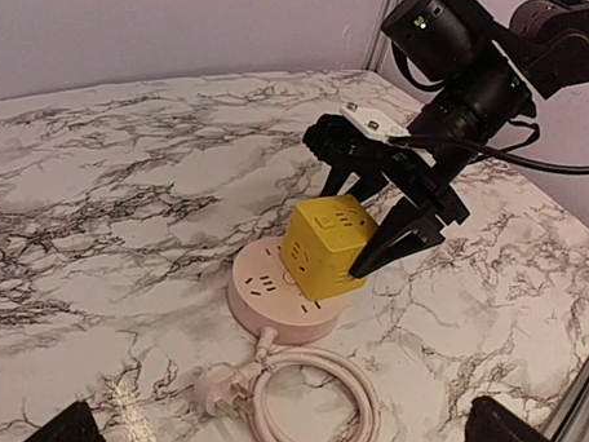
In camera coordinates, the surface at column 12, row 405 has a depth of 241 mm.
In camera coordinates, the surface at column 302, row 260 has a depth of 351 mm.
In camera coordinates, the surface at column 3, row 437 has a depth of 221 mm.
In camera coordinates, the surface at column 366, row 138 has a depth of 268 mm.
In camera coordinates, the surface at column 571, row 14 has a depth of 245 mm.
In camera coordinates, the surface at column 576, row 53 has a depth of 257 mm.
